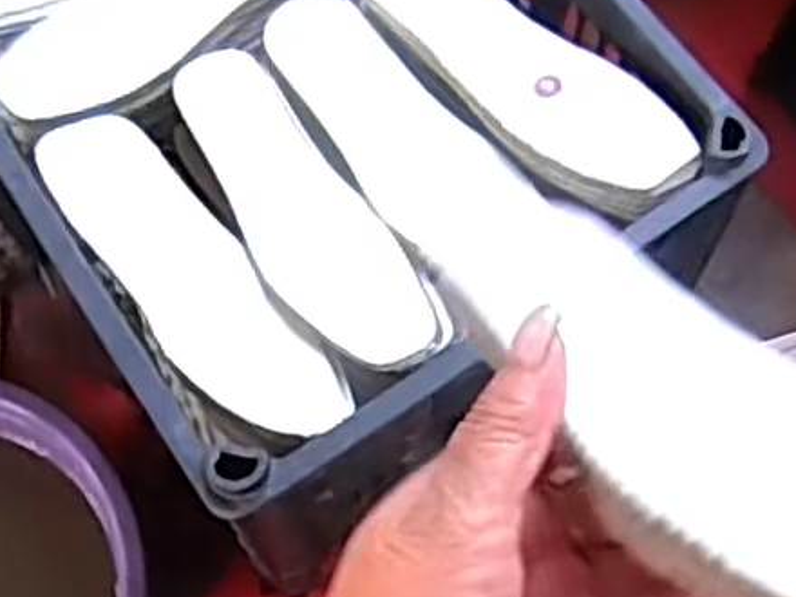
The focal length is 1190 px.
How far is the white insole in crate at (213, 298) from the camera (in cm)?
62.6
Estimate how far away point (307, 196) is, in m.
0.627
